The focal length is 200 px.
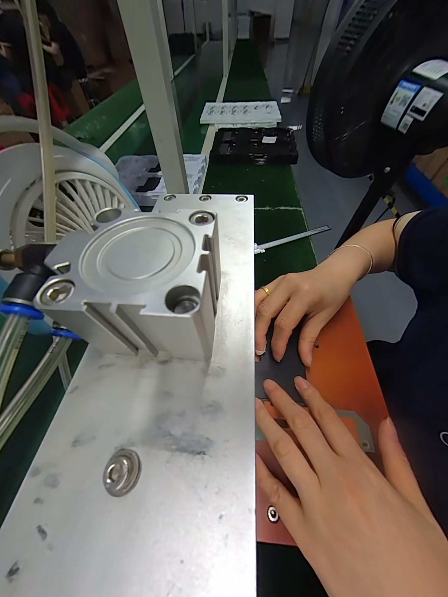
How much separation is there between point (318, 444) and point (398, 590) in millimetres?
63

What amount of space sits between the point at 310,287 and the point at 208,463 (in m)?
0.171

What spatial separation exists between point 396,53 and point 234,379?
0.683 metres

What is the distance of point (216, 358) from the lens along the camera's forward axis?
0.300 feet

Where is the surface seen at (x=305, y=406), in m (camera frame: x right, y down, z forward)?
(0.076, 0.101, 0.188)

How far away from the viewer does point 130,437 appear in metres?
0.075

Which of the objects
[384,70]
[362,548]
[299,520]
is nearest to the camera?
[362,548]

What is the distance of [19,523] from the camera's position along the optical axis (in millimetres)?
64

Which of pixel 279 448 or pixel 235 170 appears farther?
pixel 235 170

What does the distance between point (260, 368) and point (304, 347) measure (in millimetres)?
52

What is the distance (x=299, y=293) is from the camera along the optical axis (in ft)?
0.643

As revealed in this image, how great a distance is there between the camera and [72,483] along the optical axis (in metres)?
0.069

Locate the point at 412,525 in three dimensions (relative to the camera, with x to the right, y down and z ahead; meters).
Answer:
(0.111, 0.134, 0.119)

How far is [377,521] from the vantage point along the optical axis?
4.57 inches

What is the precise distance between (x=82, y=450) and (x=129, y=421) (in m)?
0.018

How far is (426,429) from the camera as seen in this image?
19.2 cm

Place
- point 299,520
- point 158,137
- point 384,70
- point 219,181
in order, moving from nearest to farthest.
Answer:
1. point 299,520
2. point 158,137
3. point 384,70
4. point 219,181

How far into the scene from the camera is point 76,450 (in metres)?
0.074

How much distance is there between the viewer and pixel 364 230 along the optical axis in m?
0.342

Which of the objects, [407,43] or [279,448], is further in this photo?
[407,43]

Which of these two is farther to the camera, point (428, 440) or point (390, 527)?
point (428, 440)

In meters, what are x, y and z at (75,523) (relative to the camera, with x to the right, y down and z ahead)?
(-0.047, 0.071, 0.063)

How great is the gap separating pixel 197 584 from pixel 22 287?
10.4 cm
